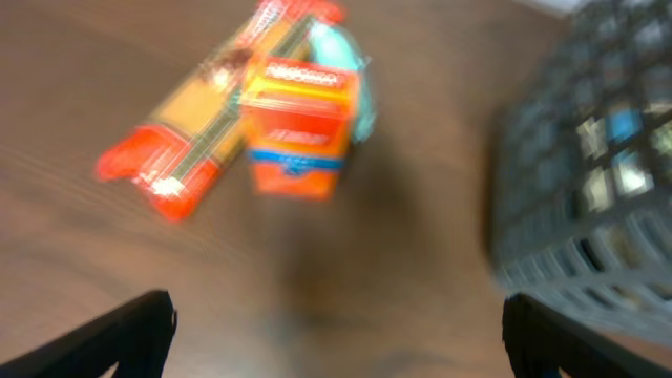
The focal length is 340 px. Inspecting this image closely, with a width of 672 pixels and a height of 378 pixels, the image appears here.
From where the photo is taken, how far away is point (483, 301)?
32.3 cm

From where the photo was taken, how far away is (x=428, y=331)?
0.307m

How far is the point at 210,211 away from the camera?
1.065 ft

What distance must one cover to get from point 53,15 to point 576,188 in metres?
0.554

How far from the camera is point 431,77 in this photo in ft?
1.410

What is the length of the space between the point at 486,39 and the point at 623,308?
38.5 centimetres

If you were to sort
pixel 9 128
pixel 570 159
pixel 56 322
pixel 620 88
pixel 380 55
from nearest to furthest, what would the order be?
1. pixel 620 88
2. pixel 570 159
3. pixel 56 322
4. pixel 9 128
5. pixel 380 55

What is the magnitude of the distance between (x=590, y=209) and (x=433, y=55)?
31.4 cm

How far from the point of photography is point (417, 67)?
0.434 m

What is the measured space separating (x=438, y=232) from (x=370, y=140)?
0.124m

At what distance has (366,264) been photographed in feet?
1.061

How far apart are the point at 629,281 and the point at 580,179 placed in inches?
2.54

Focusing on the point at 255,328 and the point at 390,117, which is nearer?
the point at 255,328

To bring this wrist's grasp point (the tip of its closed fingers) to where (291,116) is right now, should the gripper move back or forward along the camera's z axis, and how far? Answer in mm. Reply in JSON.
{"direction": "forward", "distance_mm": 122}

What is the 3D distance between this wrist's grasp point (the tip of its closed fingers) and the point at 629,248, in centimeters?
16.7

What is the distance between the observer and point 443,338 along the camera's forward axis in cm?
30.5

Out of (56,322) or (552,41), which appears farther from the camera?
(552,41)

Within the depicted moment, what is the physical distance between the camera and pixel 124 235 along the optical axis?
12.03 inches

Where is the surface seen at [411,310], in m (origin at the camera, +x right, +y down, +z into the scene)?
(0.067, 0.110, 0.312)

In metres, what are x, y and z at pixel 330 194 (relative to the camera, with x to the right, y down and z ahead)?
(-0.008, 0.005, 0.347)

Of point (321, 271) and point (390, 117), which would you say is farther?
point (390, 117)

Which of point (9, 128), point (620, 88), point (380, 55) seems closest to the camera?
point (620, 88)

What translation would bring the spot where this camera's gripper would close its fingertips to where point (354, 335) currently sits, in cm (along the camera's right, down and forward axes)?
(1.5, 9.3, 20.1)

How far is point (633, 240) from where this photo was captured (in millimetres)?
167

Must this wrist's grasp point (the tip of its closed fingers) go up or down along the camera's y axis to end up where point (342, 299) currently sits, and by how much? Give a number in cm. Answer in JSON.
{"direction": "down", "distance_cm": 6.6}

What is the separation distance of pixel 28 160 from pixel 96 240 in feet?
0.362

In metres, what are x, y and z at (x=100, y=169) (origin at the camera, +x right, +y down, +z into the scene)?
(-0.230, -0.019, 0.327)
